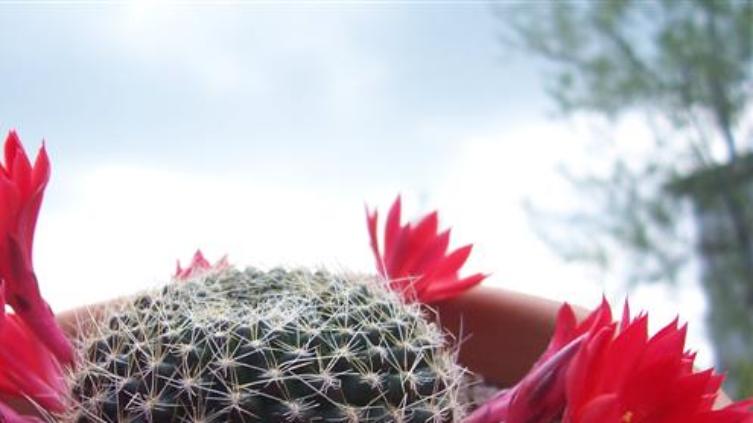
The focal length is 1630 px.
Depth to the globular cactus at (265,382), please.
9.9 inches
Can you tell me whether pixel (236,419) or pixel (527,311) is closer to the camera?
pixel (236,419)
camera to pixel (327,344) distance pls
10.2 inches
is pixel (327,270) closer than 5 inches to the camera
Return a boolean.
false
